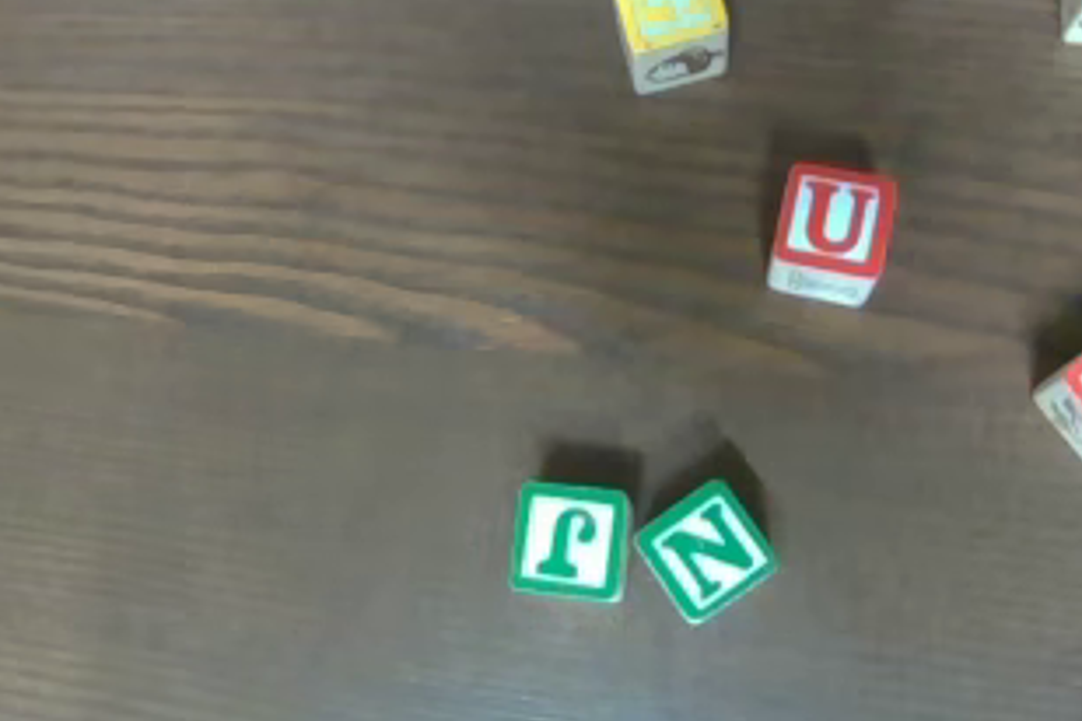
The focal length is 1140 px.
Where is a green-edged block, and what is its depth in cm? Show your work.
Location: (705, 551)
Edge pixels: (675, 504), (737, 598)
Apparent size = sqrt((737 - 675)**2 + (598 - 504)**2) = 113 px
Actual size ~ 3.0 cm
Distance from the camera = focal length * actual size / apparent size = 1140 * 3.0 / 113 = 30.3 cm
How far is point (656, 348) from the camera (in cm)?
35.2
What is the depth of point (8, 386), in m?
0.38
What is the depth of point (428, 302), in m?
0.37
